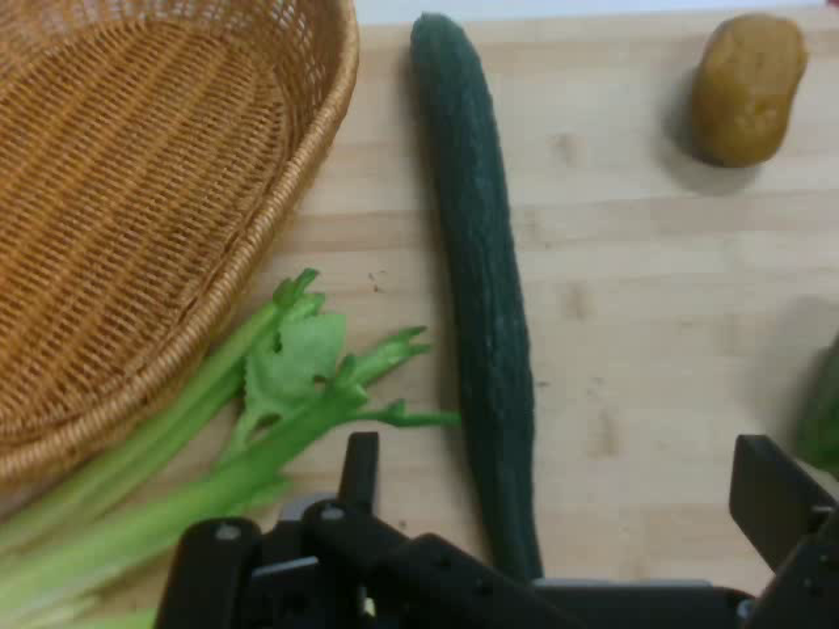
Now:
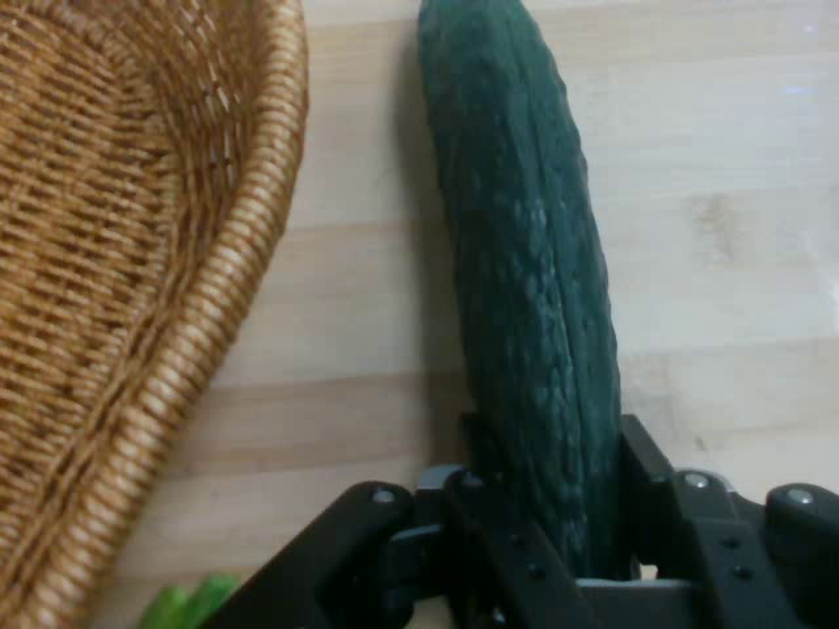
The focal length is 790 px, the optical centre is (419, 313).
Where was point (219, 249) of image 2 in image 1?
[323, 109]
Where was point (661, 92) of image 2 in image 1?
[540, 84]
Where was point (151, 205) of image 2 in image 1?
[274, 128]
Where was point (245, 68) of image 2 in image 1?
[325, 61]
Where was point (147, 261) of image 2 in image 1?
[272, 152]
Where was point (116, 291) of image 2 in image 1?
[257, 166]
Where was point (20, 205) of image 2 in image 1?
[208, 125]
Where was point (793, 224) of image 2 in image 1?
[603, 148]
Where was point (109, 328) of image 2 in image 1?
[254, 181]
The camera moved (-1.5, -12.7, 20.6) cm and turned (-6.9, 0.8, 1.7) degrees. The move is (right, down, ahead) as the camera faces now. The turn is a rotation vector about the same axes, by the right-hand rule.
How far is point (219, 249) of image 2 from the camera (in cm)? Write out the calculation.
Same point in image 1: (323, 109)
Lens distortion: small
Corrected for the turn = (323, 109) rotated by (6.9, -0.8, -1.7) degrees = (300, 7)
Disparity in y = 7 − 249 = -242 px
Pixels from centre = 7 − 313 = -306 px
Depth = (focal length × move down − pixels from centre × move ahead) ÷ disparity = (790 × (-12.7) − (-306) × 20.6) ÷ (-242) = (-10033 − (-6303.6)) ÷ (-242) = -3729.4 ÷ (-242) = 15.4 cm
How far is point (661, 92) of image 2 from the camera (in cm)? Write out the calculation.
Same point in image 1: (540, 84)
Lens distortion: small
Corrected for the turn = (540, 84) rotated by (6.9, -0.8, -1.7) degrees = (525, -26)
Disparity in x = 525 − 661 = -136 px
Pixels from centre = 525 − 419 = 106 px
Depth = (focal length × move right − pixels from centre × move ahead) ÷ disparity = (790 × (-1.5) − 106 × 20.6) ÷ (-136) = (-1185 − 2183.6) ÷ (-136) = -3368.6 ÷ (-136) = 24.8 cm
